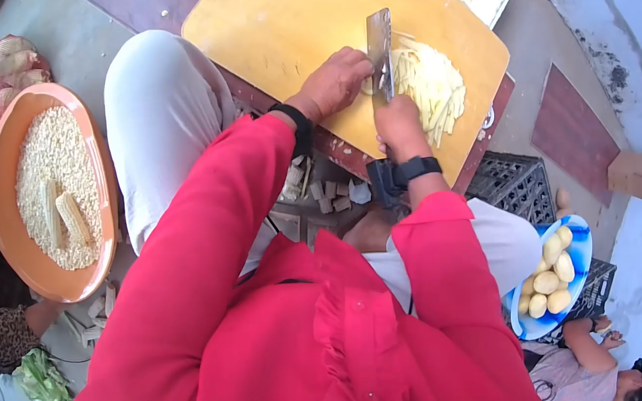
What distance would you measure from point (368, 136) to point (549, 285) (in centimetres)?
67.4

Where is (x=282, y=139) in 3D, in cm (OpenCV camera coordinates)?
(-4.9, -7.3, 36.4)

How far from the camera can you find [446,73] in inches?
19.71

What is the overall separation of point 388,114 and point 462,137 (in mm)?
254

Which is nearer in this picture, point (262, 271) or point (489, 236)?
point (262, 271)

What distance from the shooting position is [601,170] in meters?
1.107

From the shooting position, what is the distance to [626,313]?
1105 millimetres

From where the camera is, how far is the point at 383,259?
0.506m

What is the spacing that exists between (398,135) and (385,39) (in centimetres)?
15.7

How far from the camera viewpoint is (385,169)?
0.397 metres

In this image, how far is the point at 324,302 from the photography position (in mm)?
258

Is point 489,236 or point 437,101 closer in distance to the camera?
point 489,236

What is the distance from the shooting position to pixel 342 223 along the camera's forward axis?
2.730ft

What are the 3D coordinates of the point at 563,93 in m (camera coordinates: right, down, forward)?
(0.994, -0.452, 0.913)

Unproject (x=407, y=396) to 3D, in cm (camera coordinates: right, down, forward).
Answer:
(5.4, 14.9, 18.7)

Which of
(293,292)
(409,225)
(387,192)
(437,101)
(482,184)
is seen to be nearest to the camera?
(293,292)

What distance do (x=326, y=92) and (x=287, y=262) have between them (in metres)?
0.247

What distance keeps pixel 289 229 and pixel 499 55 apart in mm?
676

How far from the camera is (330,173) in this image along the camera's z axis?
79.7cm

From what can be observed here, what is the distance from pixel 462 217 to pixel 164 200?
1.130 ft

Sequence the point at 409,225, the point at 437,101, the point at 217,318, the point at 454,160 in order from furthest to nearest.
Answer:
the point at 454,160 > the point at 437,101 > the point at 409,225 > the point at 217,318

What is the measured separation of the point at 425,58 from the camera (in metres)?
0.495

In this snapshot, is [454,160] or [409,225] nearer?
[409,225]
